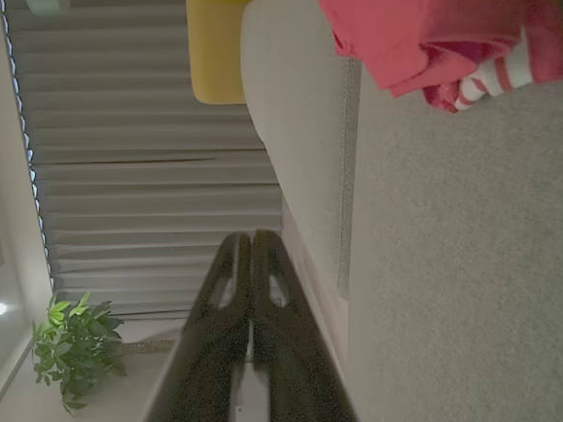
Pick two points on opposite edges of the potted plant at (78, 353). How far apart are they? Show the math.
Actual size ≈ 62.1 cm
Edge pixels: (33, 357), (119, 350)
Size in the image = √((119 - 33)² + (357 - 350)²) = 86 px
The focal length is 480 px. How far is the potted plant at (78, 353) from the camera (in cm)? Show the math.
Distance from the camera = focal length × actual size / size in the image = 480 × 62.1 / 86 = 346.6 cm
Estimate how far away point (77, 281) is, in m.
4.28
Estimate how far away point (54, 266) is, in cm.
422.4
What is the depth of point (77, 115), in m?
3.81
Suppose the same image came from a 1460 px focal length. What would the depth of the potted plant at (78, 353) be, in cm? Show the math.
Distance from the camera = focal length × actual size / size in the image = 1460 × 62.1 / 86 = 1054.3 cm
